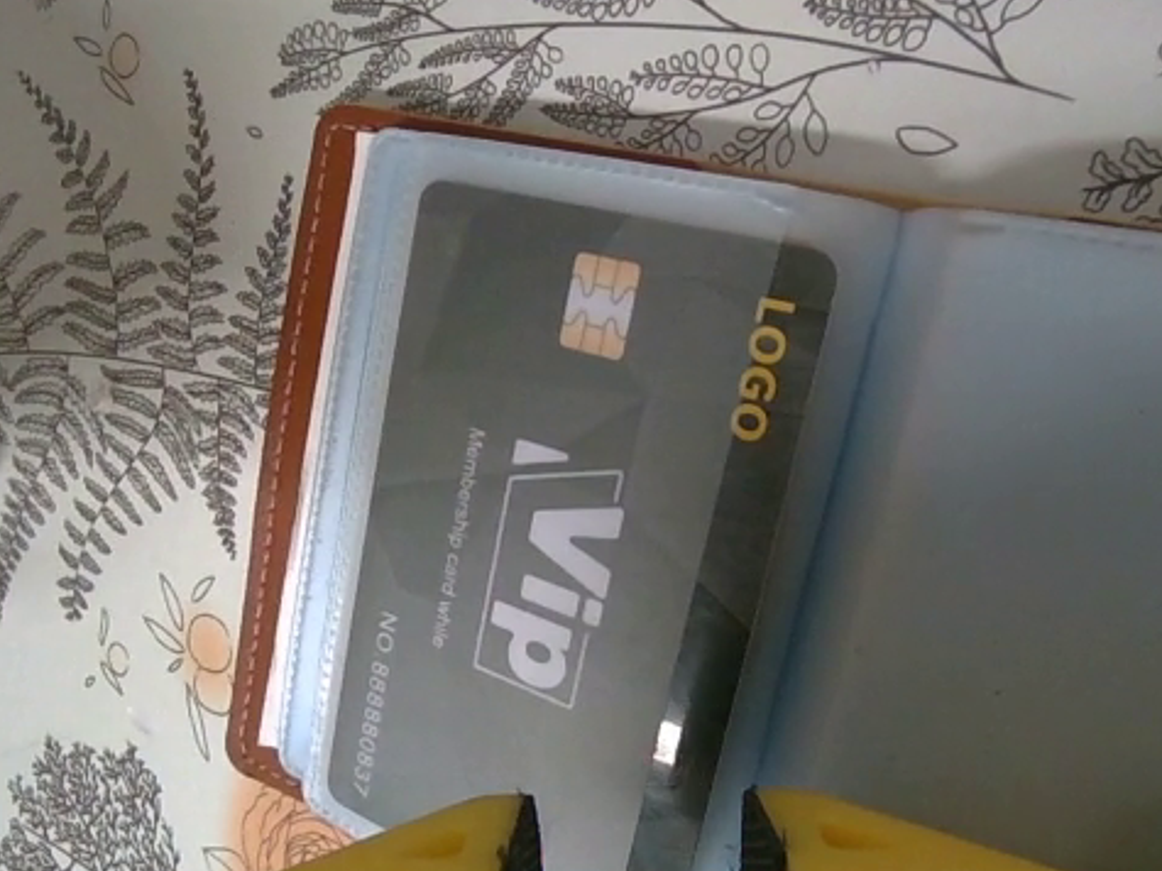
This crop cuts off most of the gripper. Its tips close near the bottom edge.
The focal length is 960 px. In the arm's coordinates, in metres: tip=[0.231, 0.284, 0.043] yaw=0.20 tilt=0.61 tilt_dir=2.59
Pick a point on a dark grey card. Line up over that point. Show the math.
Dark grey card: at (576, 546)
Spot straight below the gripper: (706, 781)
Offset right in the image ≈ -0.015 m
Offset up in the image ≈ 0.027 m
Image right, in the arm's axes = (cos(yaw), sin(yaw)) = (cos(0.20), sin(0.20)) = (0.980, 0.199)
Image up, in the arm's axes = (-sin(yaw), cos(yaw)) = (-0.199, 0.980)
Move = offset right × image right + offset up × image up = -0.015 × (0.980, 0.199) + 0.027 × (-0.199, 0.980) = (-0.020, 0.023) m
Target = tip + move = (0.231, 0.284) + (-0.020, 0.023) = (0.211, 0.307) m
Distance to move = √((-0.020)² + 0.023²) = 0.030 m
Lined up before the move (within 0.02 m)? 0.030 ≥ 0.02, so no
